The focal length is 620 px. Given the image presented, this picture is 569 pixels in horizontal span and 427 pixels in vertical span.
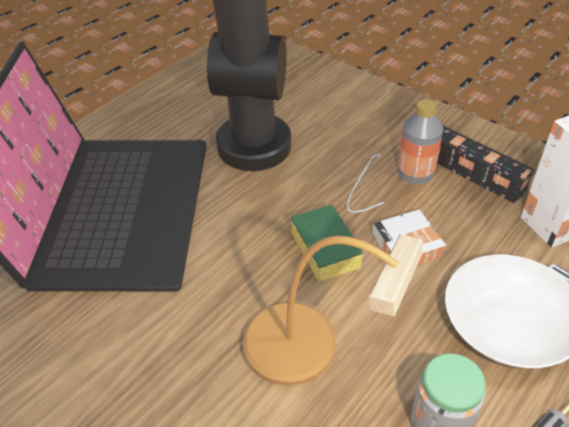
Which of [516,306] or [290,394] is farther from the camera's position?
[516,306]

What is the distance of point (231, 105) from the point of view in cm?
102.5

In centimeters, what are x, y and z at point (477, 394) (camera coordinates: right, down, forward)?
(20.6, 19.2, 66.1)

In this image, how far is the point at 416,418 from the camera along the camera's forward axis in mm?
720

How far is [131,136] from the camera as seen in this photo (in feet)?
3.782

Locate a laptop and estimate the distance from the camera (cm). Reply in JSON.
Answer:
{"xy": [69, 193], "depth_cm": 103.1}

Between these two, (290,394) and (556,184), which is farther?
(556,184)

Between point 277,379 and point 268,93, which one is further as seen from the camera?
point 268,93

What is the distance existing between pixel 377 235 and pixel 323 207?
0.300 feet

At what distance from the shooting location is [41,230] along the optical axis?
37.62 inches

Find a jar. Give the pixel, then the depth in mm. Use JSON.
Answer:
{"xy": [449, 393], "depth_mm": 662}

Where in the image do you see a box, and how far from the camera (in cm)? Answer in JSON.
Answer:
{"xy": [483, 165], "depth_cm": 100.4}

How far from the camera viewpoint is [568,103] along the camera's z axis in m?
2.278

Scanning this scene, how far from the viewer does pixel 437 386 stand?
0.668 metres

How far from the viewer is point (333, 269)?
0.893 meters

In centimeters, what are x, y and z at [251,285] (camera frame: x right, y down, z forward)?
(-4.7, 10.5, 90.1)

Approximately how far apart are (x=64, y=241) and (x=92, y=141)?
246mm

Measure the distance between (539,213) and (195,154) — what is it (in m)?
0.573

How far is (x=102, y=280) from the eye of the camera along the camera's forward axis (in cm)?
90.0

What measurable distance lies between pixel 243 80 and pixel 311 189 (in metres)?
0.212
